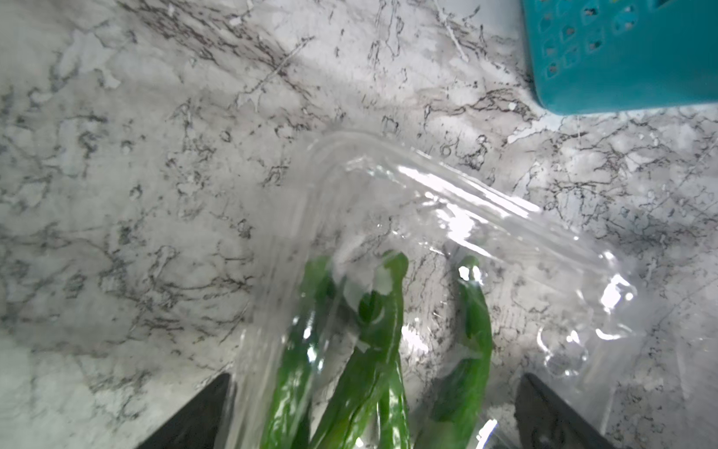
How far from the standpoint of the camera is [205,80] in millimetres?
123

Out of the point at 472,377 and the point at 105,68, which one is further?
the point at 472,377

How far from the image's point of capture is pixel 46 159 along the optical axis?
113 mm

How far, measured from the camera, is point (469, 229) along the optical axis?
6.06 inches

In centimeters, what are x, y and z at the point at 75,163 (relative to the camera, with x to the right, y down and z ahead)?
(-10.8, -2.2, 11.5)

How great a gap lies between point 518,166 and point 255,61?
14.2 centimetres

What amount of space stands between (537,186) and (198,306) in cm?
18.2

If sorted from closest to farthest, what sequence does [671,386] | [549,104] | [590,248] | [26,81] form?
[26,81]
[549,104]
[590,248]
[671,386]

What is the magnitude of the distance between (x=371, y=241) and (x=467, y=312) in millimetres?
64

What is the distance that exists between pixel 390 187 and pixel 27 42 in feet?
0.485

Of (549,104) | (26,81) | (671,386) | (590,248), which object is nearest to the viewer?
(26,81)

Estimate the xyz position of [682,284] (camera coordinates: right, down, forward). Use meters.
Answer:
(0.222, 0.038, 0.192)

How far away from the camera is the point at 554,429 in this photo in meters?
0.073

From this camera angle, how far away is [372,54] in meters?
0.138

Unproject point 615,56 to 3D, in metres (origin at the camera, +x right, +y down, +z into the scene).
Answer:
(0.101, -0.062, 0.110)

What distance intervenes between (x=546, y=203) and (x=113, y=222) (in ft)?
0.692

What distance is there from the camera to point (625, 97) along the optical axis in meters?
0.115

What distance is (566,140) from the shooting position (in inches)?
6.53

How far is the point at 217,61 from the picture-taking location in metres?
0.124

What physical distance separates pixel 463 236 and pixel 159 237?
14.1cm

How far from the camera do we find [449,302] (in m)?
0.153

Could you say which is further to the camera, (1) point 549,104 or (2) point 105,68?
(1) point 549,104
